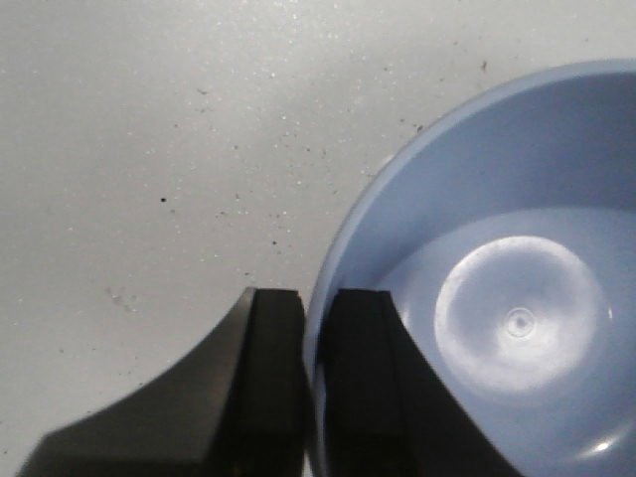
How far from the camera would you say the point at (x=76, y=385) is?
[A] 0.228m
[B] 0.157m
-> [B] 0.157m
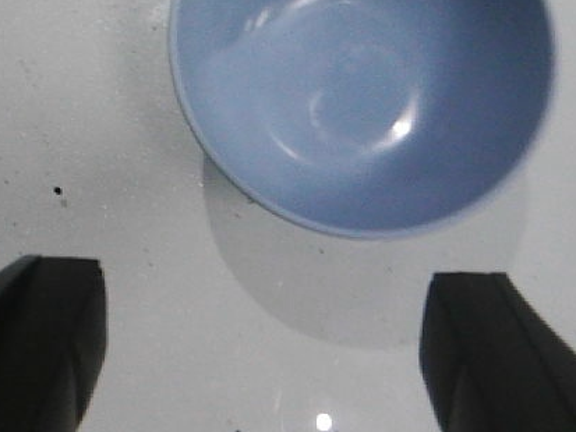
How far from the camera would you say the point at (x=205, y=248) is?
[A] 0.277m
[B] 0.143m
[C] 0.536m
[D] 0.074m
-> [A] 0.277m
